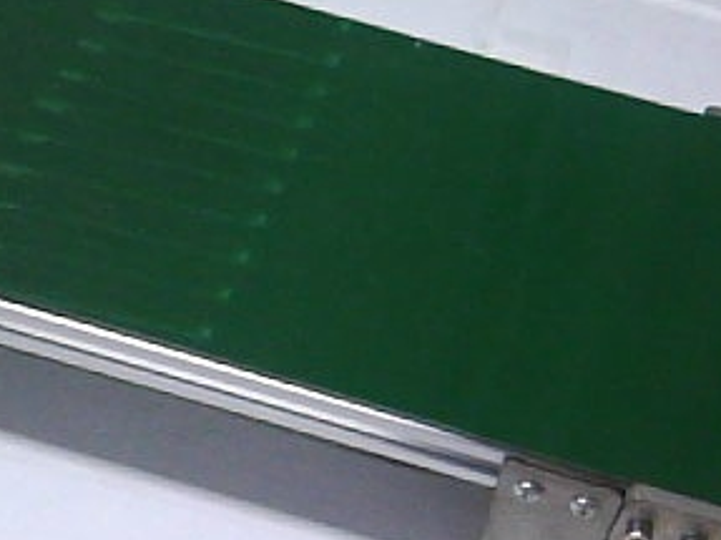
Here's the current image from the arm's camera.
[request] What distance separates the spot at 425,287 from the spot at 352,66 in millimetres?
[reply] Approximately 95 mm
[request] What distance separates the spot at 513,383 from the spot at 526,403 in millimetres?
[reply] Approximately 7 mm
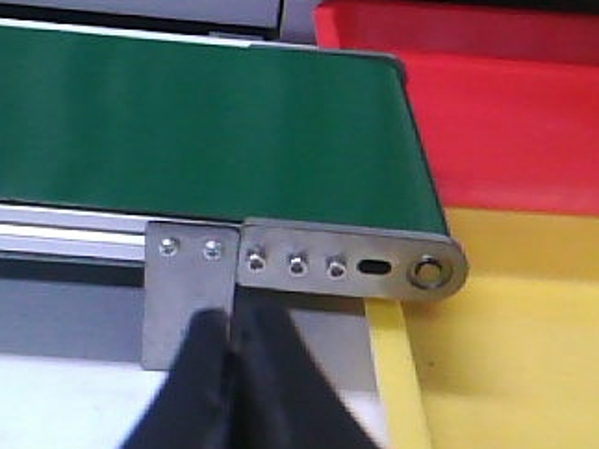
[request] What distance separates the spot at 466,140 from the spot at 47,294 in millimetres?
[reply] Approximately 259 mm
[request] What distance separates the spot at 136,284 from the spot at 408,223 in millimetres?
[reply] Approximately 131 mm
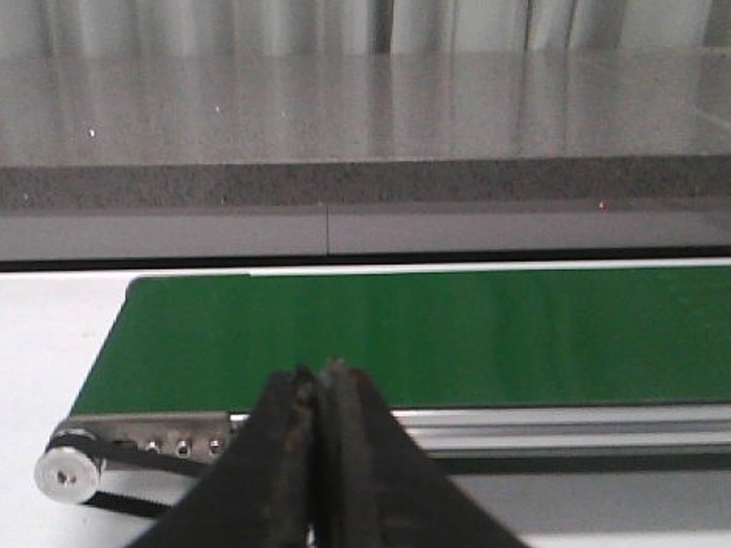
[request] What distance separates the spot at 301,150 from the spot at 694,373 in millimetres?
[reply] Approximately 390 mm
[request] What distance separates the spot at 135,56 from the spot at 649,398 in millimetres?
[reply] Approximately 1042 mm
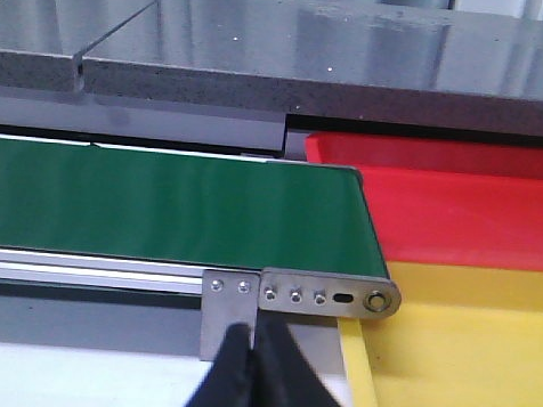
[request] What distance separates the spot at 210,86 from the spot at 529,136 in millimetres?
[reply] Approximately 343 mm
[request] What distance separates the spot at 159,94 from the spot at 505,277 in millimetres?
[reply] Approximately 381 mm
